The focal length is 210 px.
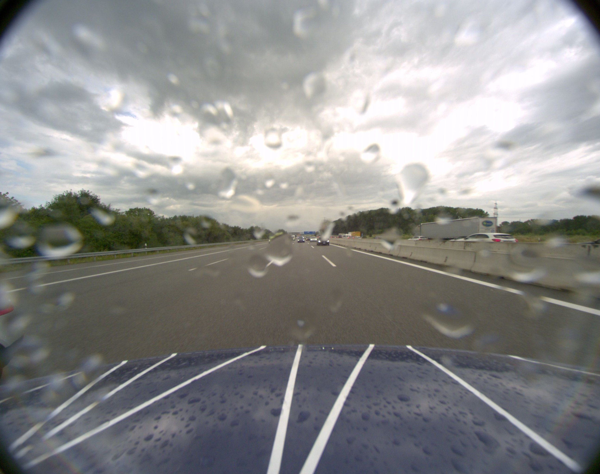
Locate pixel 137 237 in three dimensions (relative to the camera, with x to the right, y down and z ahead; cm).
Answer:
(-2613, -23, 3356)

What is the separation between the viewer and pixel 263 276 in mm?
9100

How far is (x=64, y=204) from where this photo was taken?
25.2 meters

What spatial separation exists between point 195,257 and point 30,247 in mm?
17545

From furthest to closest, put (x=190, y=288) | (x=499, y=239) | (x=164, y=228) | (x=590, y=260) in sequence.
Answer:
(x=164, y=228), (x=499, y=239), (x=590, y=260), (x=190, y=288)

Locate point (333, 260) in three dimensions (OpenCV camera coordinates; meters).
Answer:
(2.19, 1.39, 14.09)

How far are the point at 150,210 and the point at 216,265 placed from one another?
172 ft

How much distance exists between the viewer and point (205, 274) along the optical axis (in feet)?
33.0

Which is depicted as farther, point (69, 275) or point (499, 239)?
point (499, 239)

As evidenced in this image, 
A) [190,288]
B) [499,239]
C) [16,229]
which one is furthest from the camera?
[16,229]

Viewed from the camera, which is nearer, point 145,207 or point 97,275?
point 97,275

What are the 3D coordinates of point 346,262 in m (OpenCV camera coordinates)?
(2.74, 1.41, 12.63)

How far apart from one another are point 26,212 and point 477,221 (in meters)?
66.7

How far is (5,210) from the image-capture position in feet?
105

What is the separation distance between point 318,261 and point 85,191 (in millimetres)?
46505

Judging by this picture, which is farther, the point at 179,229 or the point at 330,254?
the point at 179,229

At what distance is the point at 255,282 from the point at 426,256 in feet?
28.8

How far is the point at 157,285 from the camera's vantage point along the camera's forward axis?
25.5 feet

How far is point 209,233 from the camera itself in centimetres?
5847

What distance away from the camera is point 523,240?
1322cm

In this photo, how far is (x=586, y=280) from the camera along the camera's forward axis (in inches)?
188

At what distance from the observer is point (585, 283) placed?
4768mm

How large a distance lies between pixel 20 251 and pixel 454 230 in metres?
52.9
